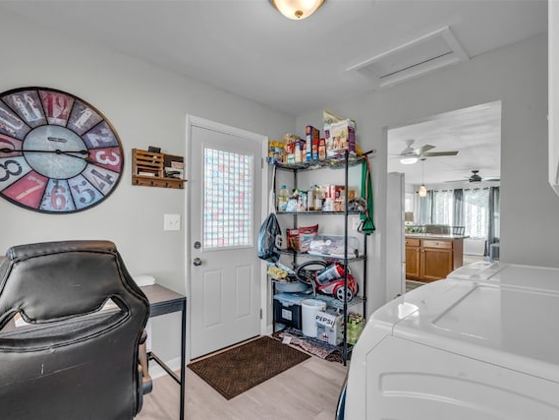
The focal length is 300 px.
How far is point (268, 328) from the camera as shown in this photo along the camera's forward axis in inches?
124

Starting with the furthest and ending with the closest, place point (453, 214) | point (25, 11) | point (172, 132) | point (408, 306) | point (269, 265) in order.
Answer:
1. point (453, 214)
2. point (269, 265)
3. point (172, 132)
4. point (25, 11)
5. point (408, 306)

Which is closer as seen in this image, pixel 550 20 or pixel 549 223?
pixel 550 20

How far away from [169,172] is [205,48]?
93 cm

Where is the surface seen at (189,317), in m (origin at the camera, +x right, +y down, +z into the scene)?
(-0.77, 0.90, 2.51)

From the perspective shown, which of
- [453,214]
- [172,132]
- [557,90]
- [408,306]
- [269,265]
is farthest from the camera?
[453,214]

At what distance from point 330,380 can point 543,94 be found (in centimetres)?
240

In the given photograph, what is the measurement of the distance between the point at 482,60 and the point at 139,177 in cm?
259

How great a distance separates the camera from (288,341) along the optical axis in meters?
2.91

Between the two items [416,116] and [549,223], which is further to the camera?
[416,116]

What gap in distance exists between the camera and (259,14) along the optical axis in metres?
1.70

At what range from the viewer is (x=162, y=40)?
1971 millimetres

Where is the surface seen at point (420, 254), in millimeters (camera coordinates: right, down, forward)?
(2639, 825, 5687)

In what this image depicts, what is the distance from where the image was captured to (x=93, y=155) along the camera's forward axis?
1.96 metres

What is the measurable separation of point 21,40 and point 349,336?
3.17 metres

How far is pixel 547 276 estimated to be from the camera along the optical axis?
1428mm

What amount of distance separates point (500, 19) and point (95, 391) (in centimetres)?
271

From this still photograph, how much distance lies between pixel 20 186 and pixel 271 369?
7.01ft

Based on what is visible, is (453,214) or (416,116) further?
(453,214)

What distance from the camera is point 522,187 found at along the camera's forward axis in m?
2.03

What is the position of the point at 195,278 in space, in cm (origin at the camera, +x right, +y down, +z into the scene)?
(-72, 59, 257)

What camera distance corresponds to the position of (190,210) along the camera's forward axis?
2.51 metres

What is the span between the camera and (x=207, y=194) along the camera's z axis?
264 cm
